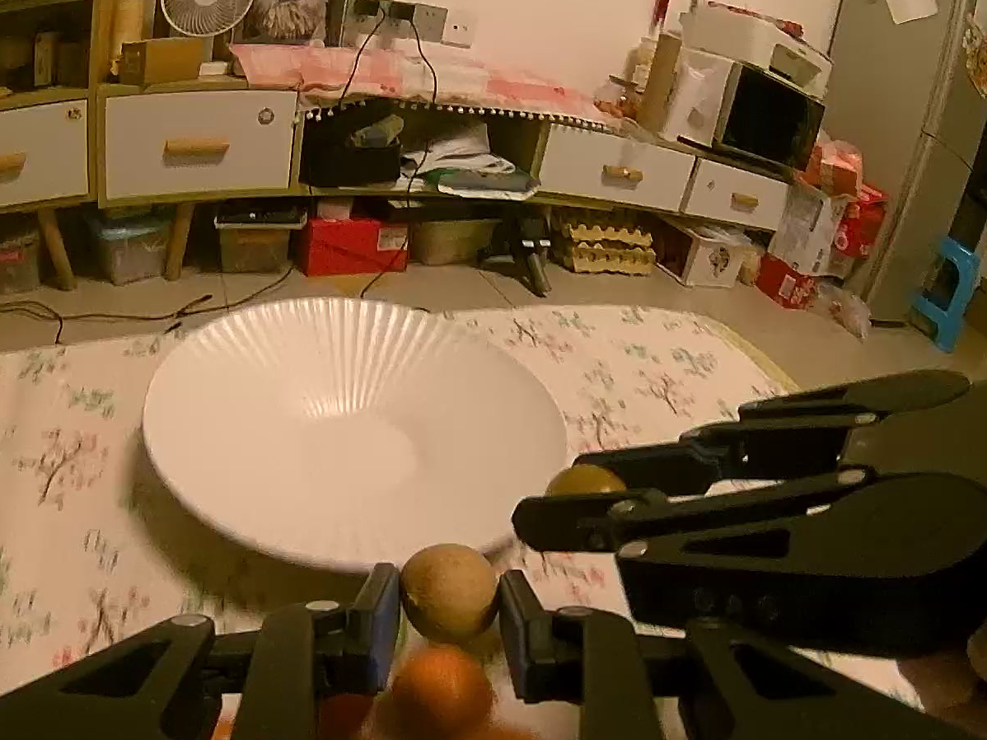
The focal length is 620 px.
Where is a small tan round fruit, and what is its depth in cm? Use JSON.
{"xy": [448, 592], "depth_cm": 14.6}
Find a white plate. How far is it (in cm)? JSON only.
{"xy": [236, 404], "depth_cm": 30.9}
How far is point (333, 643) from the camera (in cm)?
10.5
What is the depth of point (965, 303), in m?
1.90
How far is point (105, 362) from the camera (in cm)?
34.5
